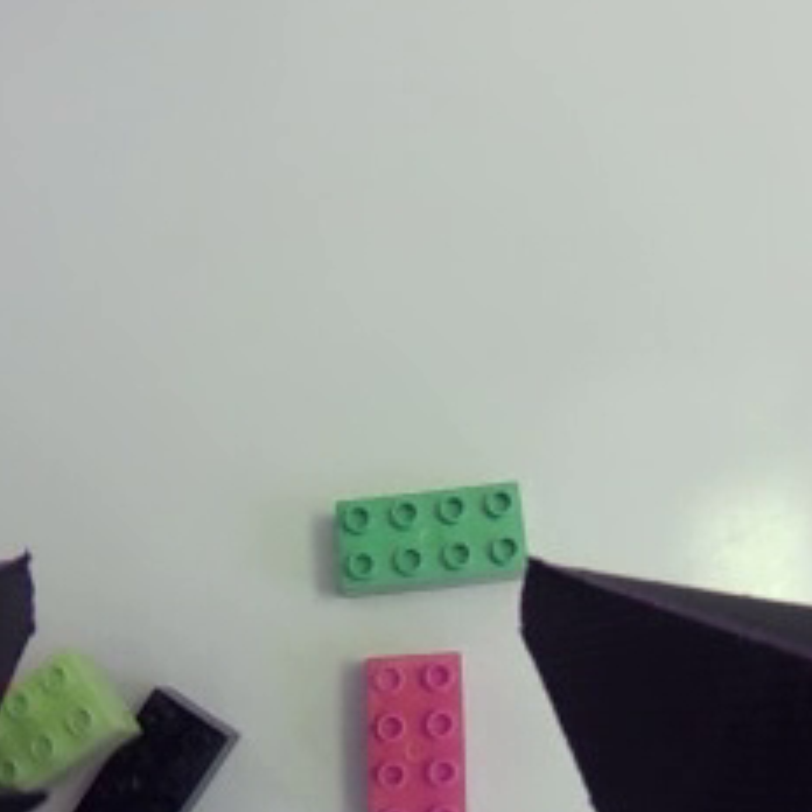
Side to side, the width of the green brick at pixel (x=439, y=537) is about 3.2 cm.
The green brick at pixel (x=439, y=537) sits 25.9 cm from the camera.
